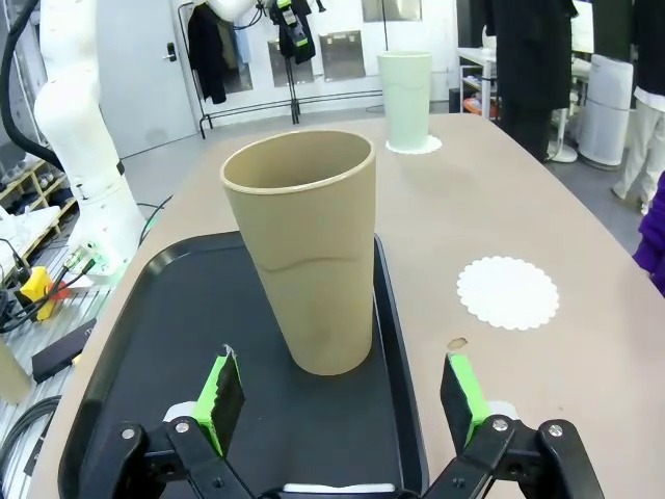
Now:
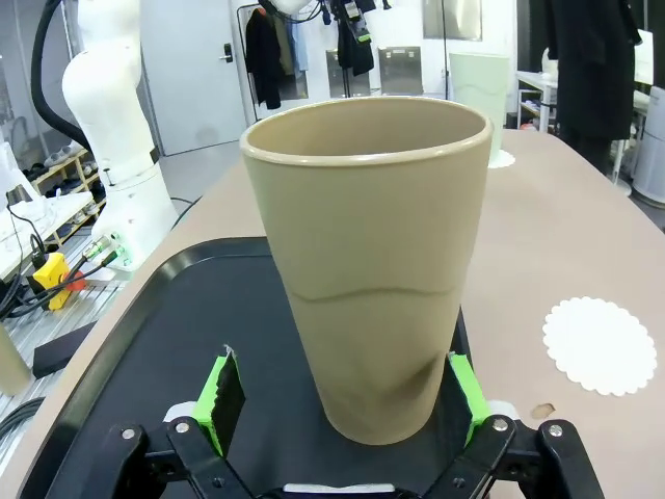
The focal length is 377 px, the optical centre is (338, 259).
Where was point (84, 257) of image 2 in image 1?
[65, 267]
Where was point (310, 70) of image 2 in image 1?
[253, 62]
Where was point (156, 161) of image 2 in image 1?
[122, 173]
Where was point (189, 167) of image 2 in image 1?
[142, 169]
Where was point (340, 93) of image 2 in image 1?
[284, 81]
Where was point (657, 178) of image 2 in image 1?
[601, 142]
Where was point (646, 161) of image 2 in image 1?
[590, 126]
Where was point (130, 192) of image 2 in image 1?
[102, 204]
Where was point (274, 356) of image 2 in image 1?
[250, 323]
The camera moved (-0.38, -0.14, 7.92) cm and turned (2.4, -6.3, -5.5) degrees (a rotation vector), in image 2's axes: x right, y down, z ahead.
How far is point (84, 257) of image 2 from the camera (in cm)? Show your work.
Same point in image 1: (65, 267)
Lens distortion: too large to triangulate
Depth by eye ≈ 56.2 cm
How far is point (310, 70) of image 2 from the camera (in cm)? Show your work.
Same point in image 1: (253, 62)
Lens distortion: too large to triangulate
Depth by eye ≈ 341.8 cm
